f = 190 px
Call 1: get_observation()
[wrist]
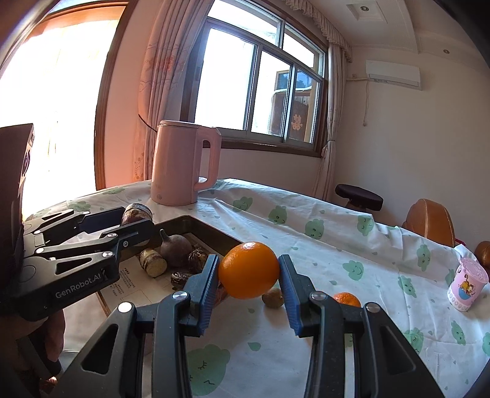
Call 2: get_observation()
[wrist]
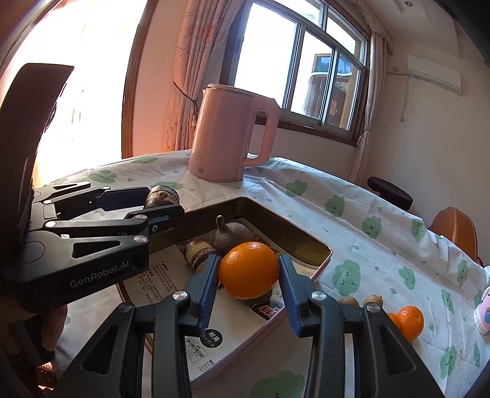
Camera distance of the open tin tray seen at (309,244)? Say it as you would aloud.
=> Twenty-one centimetres
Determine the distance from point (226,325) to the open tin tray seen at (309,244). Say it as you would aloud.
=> Thirteen centimetres
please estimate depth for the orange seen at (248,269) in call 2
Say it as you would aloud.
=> Ten centimetres
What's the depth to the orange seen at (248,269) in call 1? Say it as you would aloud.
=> Ten centimetres
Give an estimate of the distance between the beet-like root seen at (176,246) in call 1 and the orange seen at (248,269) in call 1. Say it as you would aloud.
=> Seventeen centimetres
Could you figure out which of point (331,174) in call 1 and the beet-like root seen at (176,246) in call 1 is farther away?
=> Point (331,174) in call 1
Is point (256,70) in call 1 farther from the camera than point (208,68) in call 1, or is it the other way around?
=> Point (256,70) in call 1
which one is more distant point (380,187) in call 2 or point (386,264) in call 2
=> Point (380,187) in call 2
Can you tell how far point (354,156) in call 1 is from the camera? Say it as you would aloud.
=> Two hundred nine centimetres
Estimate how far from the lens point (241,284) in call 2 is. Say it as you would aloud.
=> Ten centimetres
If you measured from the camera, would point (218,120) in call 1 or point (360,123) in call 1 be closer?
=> Point (218,120) in call 1
